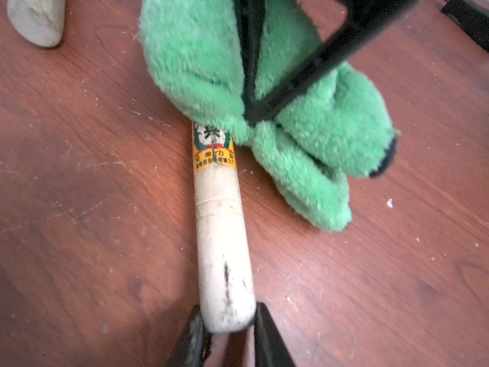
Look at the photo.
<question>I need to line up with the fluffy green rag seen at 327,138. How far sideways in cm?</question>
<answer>right 4.0 cm</answer>
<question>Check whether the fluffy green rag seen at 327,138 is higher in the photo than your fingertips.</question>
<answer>yes</answer>
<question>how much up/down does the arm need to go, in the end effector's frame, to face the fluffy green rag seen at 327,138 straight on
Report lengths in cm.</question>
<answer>up 6.7 cm</answer>
